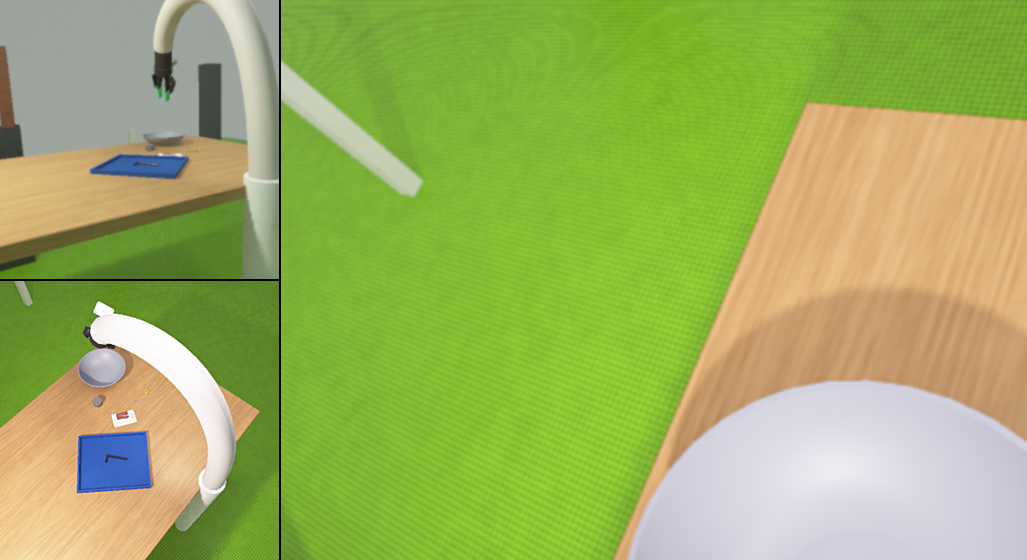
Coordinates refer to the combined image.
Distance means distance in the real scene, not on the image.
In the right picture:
Please estimate how far the spot at 1014,55 lies from the spot at 950,130. Reply in plain English. Roughly 1.22 m in a straight line.
In terms of distance to the camera, which is greater: the spot at 539,339 or the spot at 950,130? Reply in plain English. I think the spot at 539,339.
I'm trying to tell which is farther from the camera, the spot at 710,113 or the spot at 818,437. Reply in plain English. The spot at 710,113 is deeper.
